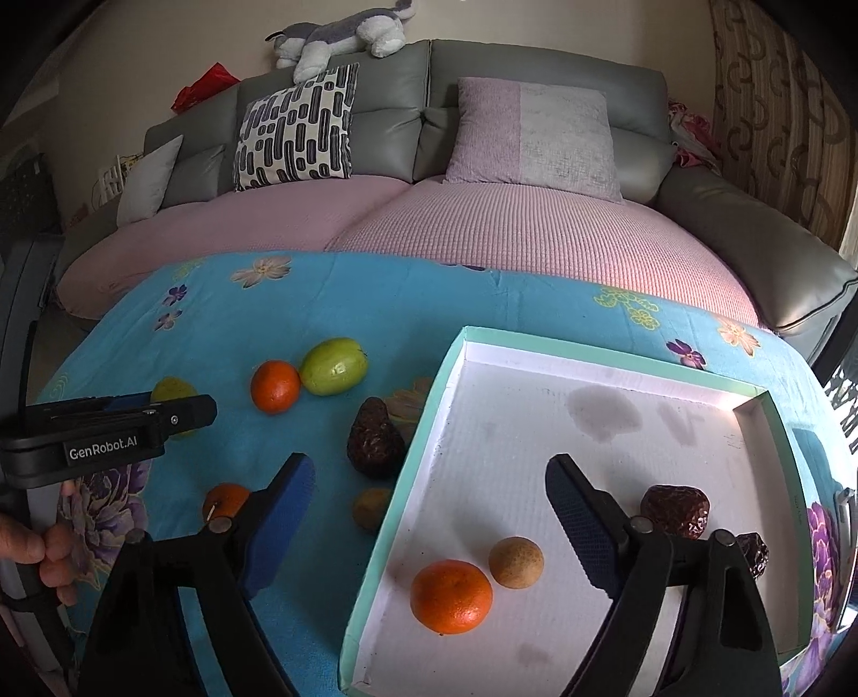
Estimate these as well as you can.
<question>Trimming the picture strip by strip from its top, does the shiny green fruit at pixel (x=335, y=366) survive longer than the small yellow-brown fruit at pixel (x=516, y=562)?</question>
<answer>No</answer>
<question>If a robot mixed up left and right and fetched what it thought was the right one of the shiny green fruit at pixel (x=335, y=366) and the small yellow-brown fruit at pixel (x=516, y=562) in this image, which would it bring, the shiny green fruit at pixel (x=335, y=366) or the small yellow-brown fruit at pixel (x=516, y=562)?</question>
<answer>The shiny green fruit</answer>
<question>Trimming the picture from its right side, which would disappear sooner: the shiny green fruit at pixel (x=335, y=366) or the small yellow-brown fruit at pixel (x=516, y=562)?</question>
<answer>The small yellow-brown fruit</answer>
